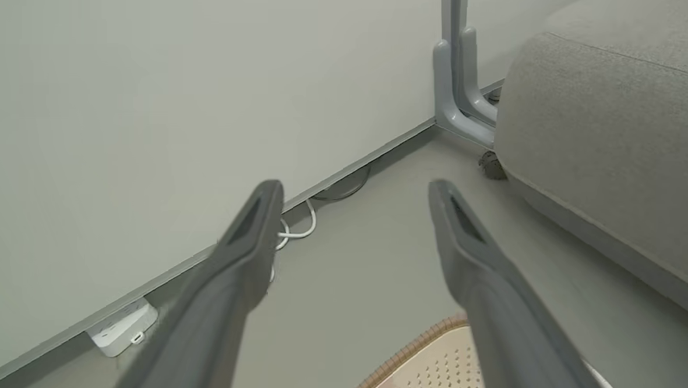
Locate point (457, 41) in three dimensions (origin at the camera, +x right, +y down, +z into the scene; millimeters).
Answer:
(229, -307, 737)

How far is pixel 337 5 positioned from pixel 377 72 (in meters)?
0.143

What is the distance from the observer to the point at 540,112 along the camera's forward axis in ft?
1.589

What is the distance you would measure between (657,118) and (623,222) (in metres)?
0.141

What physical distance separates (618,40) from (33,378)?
960 mm

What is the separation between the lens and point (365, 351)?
1.841 ft

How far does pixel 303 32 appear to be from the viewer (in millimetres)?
548

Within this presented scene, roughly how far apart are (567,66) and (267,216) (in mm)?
471

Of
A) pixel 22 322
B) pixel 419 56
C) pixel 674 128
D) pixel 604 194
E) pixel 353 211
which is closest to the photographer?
pixel 674 128

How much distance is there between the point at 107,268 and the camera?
577mm

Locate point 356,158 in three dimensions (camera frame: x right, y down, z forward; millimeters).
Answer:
(24, -69, 740)

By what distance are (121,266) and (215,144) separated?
0.755 feet

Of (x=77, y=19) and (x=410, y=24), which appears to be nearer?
(x=77, y=19)

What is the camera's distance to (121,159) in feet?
1.668

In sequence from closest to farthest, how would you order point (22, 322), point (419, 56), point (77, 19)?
point (77, 19)
point (22, 322)
point (419, 56)

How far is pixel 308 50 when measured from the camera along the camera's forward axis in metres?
0.567

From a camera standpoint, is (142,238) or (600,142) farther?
(142,238)

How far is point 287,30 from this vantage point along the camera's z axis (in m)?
0.536

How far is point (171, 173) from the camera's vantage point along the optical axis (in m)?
0.556

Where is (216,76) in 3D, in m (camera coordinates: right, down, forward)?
(-0.173, -0.159, 0.516)

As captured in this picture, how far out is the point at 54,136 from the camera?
1.488 feet

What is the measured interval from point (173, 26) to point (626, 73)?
0.522 meters

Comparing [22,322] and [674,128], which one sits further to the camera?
[22,322]
